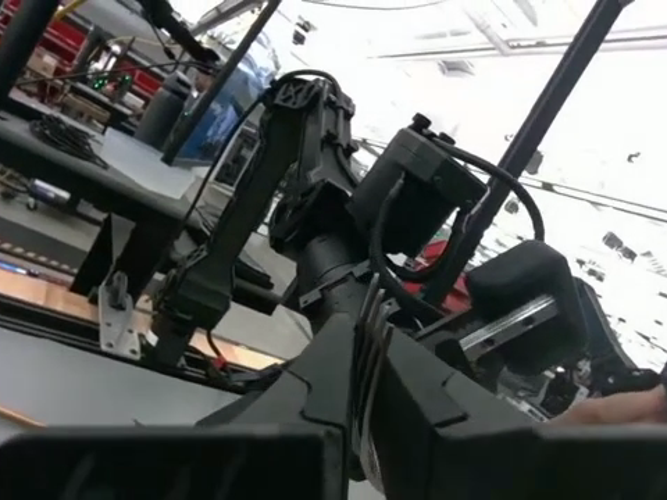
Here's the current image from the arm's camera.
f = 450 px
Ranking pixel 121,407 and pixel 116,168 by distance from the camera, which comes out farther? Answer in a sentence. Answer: Pixel 116,168 is deeper.
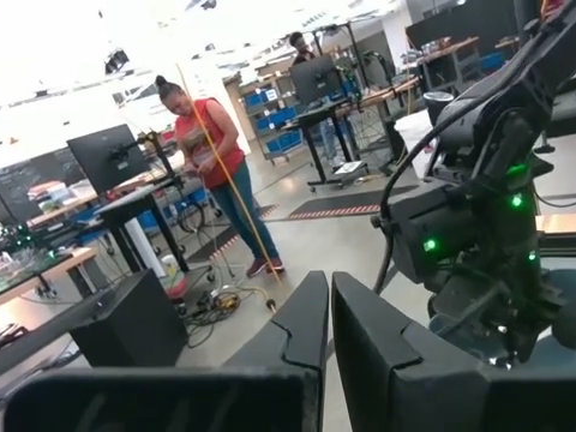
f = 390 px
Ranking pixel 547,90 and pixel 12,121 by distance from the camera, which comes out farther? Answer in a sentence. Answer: Pixel 12,121 is deeper.
